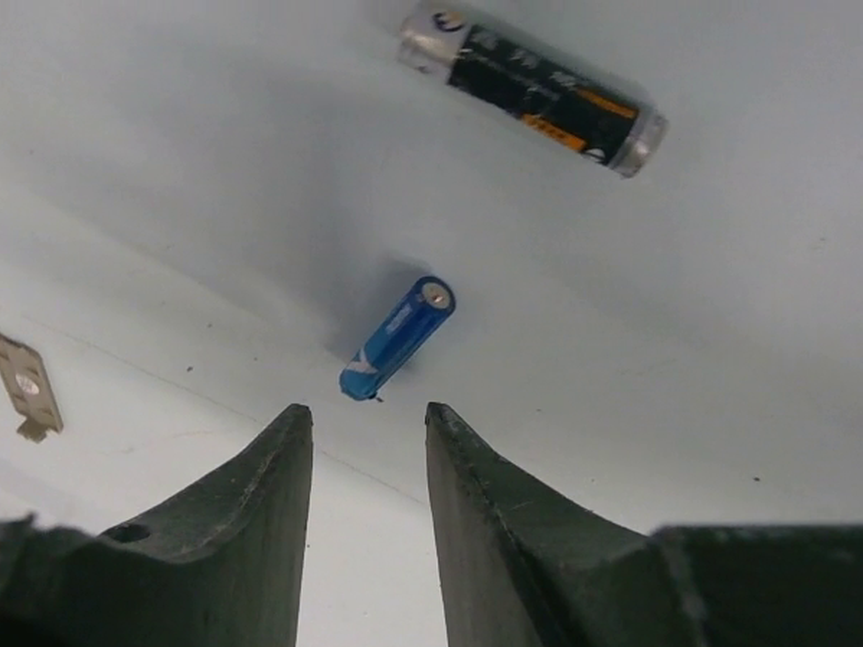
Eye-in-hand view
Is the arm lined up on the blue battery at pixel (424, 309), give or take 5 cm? Yes
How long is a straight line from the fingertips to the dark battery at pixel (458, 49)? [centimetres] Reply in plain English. Looks like 8.5 cm.
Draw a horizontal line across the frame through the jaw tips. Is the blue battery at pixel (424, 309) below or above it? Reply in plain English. In the frame, the blue battery at pixel (424, 309) is above the jaw tips.
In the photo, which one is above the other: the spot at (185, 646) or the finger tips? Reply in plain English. The finger tips appear above the spot at (185, 646) in the photo.
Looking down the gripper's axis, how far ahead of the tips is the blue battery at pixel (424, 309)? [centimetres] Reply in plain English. About 0.9 cm.
